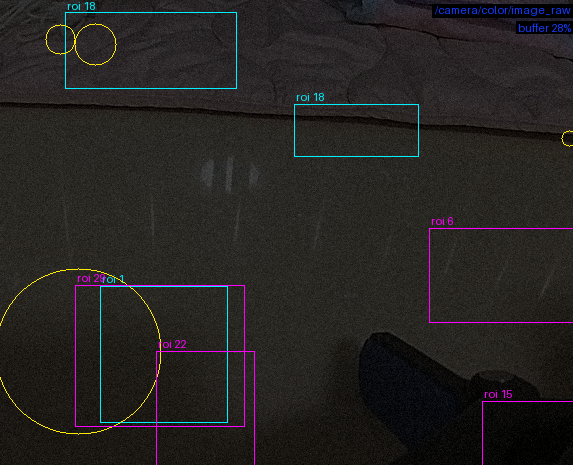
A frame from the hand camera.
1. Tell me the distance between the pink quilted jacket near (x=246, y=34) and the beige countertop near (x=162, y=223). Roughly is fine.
134mm
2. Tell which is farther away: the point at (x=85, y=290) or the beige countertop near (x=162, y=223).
the beige countertop near (x=162, y=223)
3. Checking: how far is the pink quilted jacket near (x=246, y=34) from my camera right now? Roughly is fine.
297mm
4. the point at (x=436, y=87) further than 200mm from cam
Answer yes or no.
yes
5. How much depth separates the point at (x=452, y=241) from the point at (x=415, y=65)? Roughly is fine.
79mm
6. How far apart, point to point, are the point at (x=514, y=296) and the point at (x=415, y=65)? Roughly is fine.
138mm
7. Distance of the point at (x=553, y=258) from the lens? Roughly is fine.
215mm
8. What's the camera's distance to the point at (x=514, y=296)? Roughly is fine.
198mm
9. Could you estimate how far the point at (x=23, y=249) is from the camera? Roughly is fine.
185mm
